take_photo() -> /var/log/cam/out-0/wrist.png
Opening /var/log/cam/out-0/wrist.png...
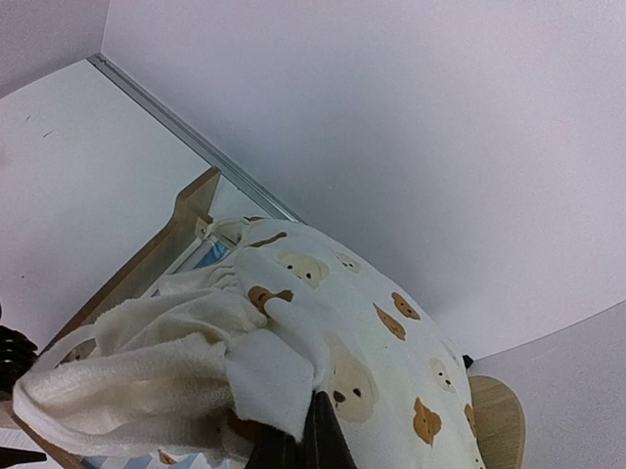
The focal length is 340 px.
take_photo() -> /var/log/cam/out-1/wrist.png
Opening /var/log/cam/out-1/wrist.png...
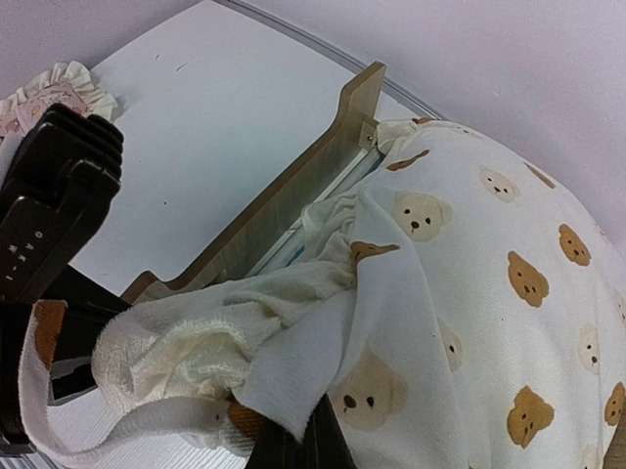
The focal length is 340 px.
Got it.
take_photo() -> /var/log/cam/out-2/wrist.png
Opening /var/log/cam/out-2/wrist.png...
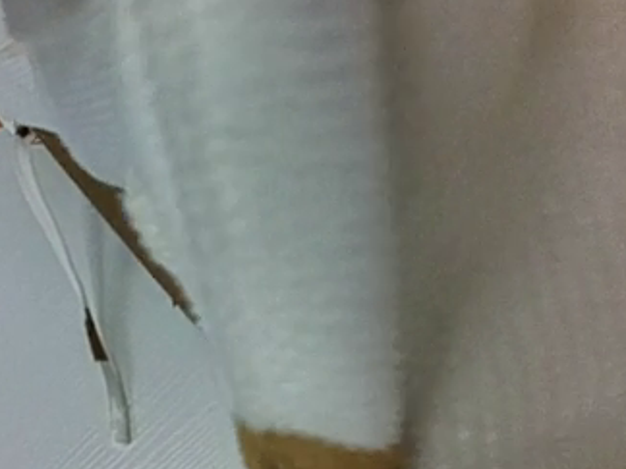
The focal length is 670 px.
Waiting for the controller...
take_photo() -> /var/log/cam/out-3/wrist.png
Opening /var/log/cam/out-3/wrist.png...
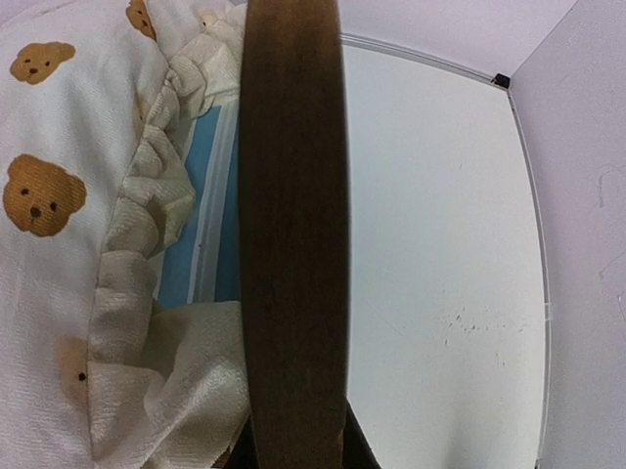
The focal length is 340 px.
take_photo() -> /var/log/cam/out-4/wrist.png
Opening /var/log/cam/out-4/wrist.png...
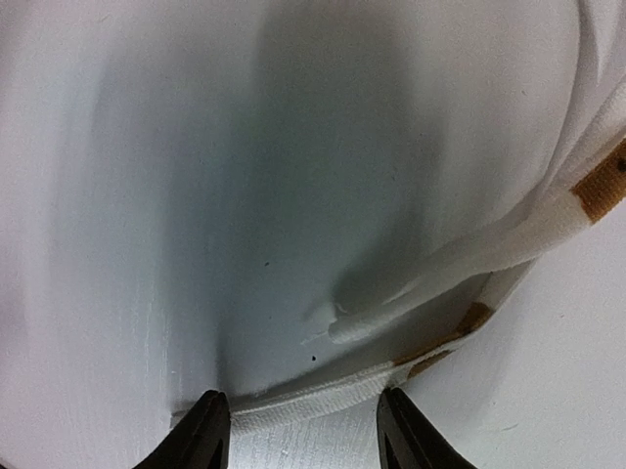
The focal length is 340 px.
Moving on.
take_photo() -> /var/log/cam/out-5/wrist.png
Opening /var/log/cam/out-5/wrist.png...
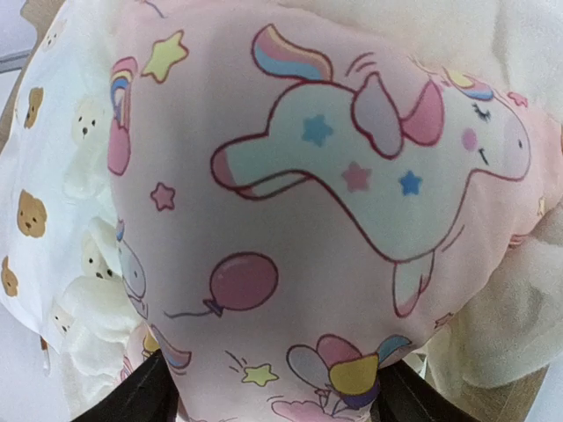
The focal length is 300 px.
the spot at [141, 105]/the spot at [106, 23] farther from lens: the spot at [106, 23]
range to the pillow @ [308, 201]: 2.5 inches
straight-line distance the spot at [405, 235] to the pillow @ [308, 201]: 0.9 inches
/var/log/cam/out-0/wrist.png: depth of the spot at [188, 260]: 17.4 inches
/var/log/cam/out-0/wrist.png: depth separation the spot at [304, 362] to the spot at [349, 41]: 12.1 inches
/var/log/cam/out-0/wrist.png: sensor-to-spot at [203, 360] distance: 3.8 inches
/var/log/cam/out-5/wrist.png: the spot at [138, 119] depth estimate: 2.4 inches
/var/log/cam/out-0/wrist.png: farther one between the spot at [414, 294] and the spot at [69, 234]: the spot at [414, 294]
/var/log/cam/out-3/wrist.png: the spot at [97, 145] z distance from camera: 5.7 inches
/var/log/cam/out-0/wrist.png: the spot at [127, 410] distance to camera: 3.8 inches
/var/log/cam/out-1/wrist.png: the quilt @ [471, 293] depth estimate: 6.7 inches
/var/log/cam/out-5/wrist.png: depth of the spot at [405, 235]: 2.5 inches
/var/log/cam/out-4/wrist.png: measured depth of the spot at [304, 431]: 3.9 inches
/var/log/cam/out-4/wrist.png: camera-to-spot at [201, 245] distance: 3.6 inches
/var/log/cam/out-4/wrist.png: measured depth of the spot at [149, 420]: 4.0 inches
